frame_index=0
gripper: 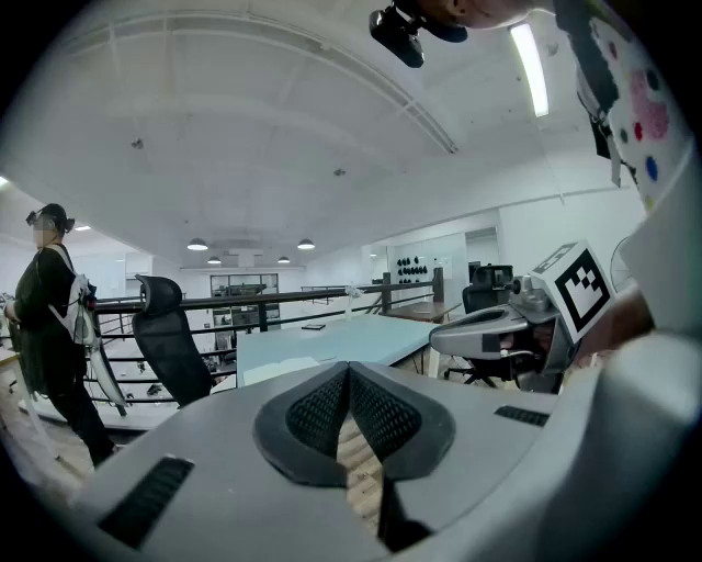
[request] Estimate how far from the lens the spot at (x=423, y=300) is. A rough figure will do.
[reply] 2.6 m.
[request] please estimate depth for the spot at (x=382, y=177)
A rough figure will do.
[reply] 3.5 m.
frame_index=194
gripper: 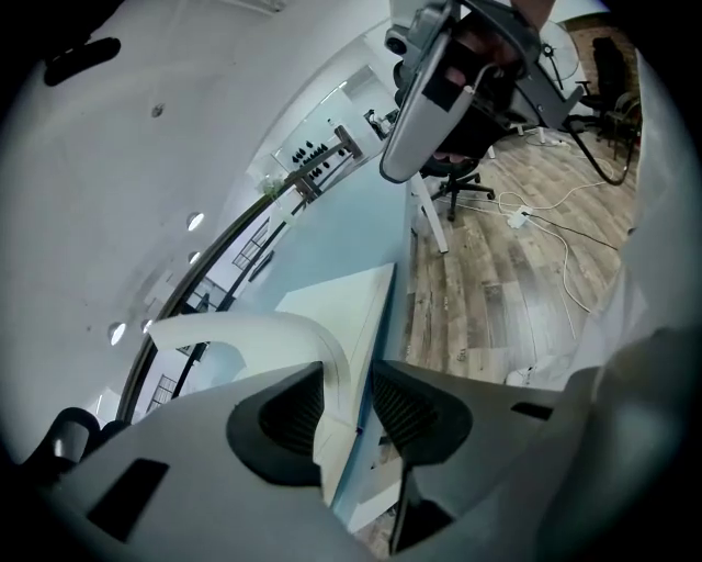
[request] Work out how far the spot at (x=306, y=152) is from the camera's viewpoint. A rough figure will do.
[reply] 3.9 m.
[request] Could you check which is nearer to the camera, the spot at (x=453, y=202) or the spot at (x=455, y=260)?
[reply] The spot at (x=455, y=260).
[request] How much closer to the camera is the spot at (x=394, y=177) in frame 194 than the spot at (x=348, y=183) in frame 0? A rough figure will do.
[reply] 3.6 m.
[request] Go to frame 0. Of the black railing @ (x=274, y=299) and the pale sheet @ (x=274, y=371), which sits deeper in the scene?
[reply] The black railing.
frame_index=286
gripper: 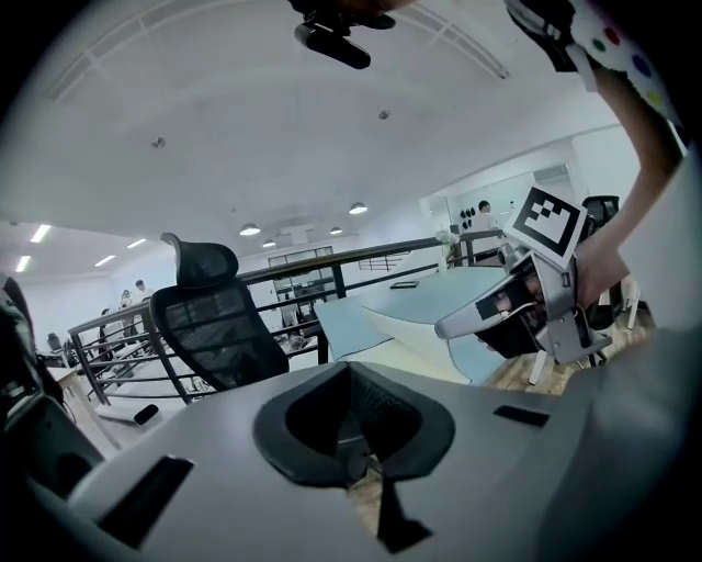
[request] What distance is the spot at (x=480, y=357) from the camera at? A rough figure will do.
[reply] 0.3 m.
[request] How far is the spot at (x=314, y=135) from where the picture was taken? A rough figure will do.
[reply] 2.6 m.
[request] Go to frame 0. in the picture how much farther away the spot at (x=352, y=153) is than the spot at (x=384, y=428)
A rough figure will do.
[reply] 2.7 m.
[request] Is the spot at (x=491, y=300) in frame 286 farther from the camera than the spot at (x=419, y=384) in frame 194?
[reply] Yes.
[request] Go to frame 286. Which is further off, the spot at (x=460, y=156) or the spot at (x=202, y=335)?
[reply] The spot at (x=460, y=156).
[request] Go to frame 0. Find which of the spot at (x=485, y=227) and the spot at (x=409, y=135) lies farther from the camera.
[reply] The spot at (x=485, y=227).
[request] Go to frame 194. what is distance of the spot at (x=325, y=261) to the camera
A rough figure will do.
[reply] 0.3 m.
